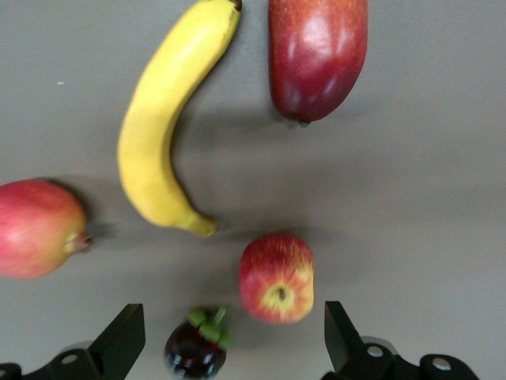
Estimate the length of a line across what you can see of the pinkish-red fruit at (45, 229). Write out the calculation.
Real span ≈ 7.6 cm
Endpoints: (45, 180), (45, 274)
Apparent span = 274 − 180 = 94 px
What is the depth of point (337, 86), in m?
0.191
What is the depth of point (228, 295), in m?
0.320
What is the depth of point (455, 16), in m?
0.220
